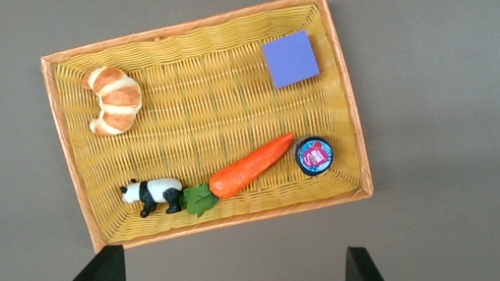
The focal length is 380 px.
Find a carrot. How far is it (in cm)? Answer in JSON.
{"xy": [232, 178], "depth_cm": 53.9}
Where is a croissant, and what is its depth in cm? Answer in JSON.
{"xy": [119, 92], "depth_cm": 52.2}
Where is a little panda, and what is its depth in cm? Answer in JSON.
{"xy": [156, 191], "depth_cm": 54.5}
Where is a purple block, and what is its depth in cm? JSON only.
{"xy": [289, 57], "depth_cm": 50.2}
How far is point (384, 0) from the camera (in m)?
0.561
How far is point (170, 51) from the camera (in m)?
0.543
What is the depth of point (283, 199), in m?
0.542
